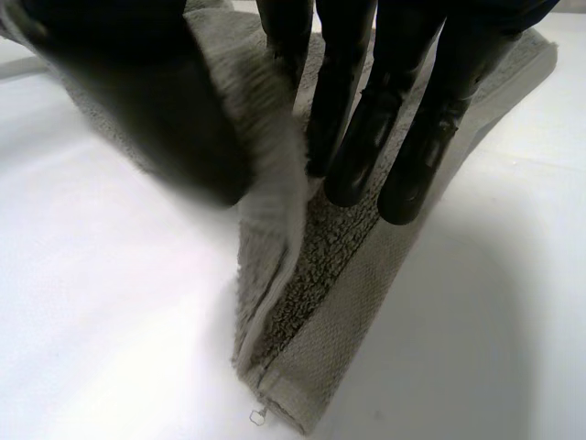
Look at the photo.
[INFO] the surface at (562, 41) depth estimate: 45.8 centimeters
